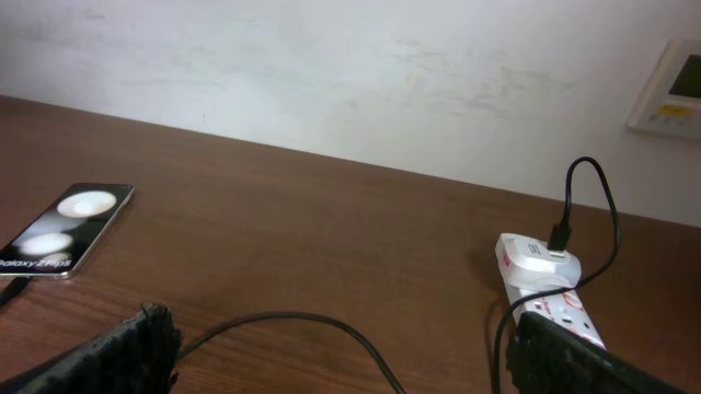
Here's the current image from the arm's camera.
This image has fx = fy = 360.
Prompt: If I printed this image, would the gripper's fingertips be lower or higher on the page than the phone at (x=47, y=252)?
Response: Lower

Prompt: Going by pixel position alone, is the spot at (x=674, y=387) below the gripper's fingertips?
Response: Yes

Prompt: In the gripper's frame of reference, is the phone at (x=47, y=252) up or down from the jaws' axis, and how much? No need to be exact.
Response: Down by 12 centimeters

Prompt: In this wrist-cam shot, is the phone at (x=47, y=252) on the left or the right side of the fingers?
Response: Left

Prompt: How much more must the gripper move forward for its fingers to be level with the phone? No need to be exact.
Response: 21 centimeters

